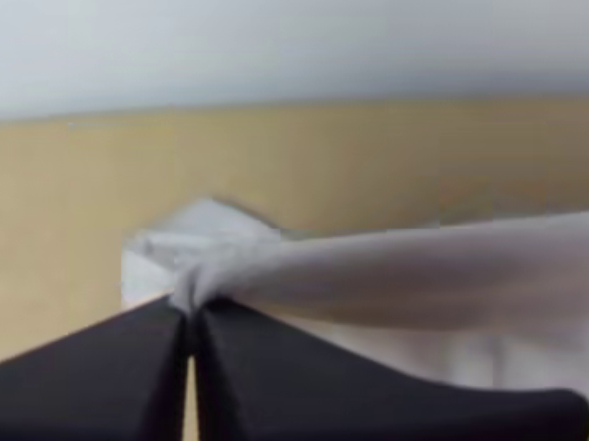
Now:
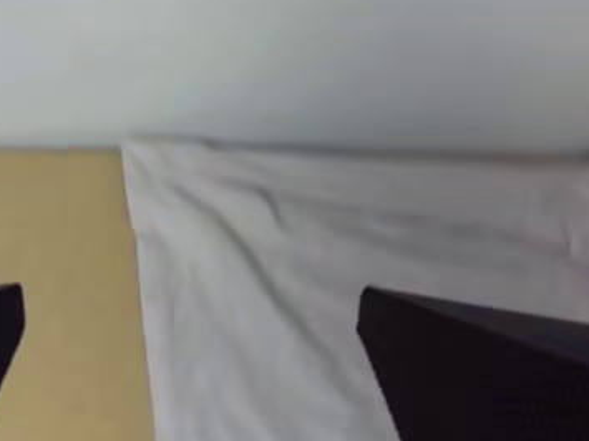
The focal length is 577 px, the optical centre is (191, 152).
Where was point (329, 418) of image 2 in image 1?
hidden
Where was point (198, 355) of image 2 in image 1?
hidden
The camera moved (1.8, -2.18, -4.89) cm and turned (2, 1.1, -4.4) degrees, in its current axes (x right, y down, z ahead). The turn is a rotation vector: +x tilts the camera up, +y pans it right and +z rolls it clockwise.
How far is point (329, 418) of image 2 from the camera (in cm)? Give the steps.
Match in image 1: hidden, so can't triangulate
Depth by eye ≈ 36.7 cm
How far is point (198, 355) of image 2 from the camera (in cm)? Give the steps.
Match in image 1: hidden, so can't triangulate
Depth by eye ≈ 39.7 cm
